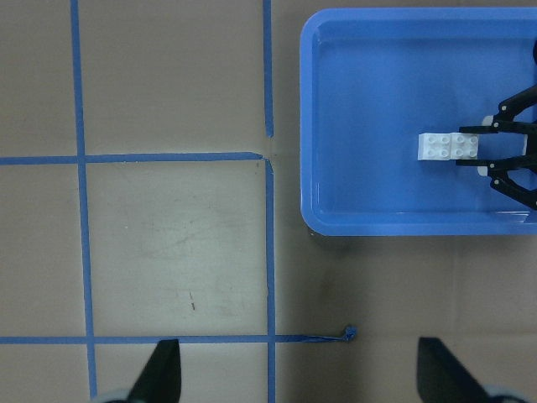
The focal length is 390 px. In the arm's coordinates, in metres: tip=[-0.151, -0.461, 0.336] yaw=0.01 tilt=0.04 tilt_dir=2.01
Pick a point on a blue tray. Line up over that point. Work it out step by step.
Blue tray: pixel (390, 75)
Going straight down, the gripper lands at: (284, 228)
Gap right in the image ≈ 0.134 m
Gap up in the image ≈ 0.191 m
Image right, in the arm's axes = (cos(yaw), sin(yaw)) = (cos(0.01), sin(0.01)) = (1.000, 0.010)
Image up, in the arm's axes = (-sin(yaw), cos(yaw)) = (-0.010, 1.000)
Move = gap right × image right + gap up × image up = 0.134 × (1.000, 0.010) + 0.191 × (-0.010, 1.000) = (0.132, 0.192) m
Target = tip + move = (-0.151, -0.461) + (0.132, 0.192) = (-0.019, -0.269) m
Distance to move = √(0.132² + 0.192²) = 0.233 m
Lined up to begin with (within 0.02 m)? 0.233 ≥ 0.02, so no
